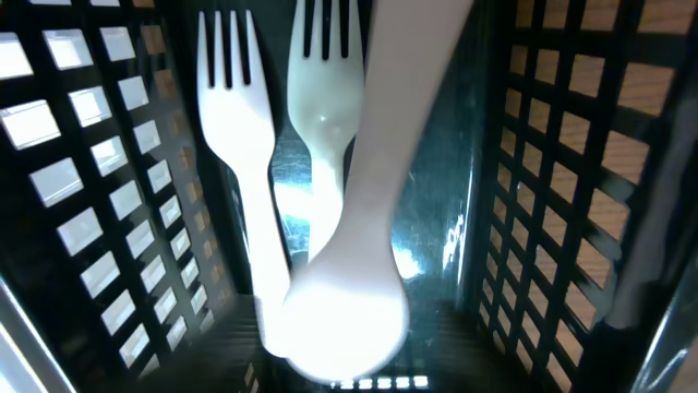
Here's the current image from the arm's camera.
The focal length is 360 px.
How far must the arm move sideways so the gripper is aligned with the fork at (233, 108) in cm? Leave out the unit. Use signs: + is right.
-3.9
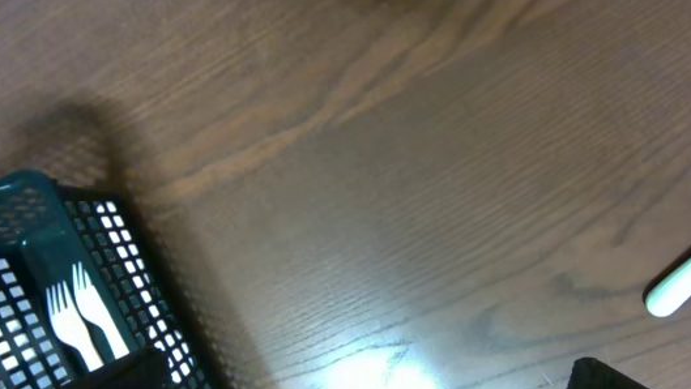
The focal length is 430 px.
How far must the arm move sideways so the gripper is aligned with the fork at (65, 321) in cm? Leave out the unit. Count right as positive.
-24.7
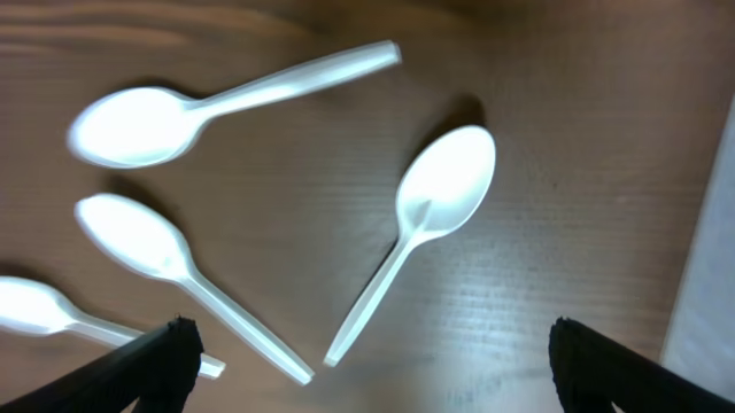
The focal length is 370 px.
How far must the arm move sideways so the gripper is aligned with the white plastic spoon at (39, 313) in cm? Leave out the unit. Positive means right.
-22.1
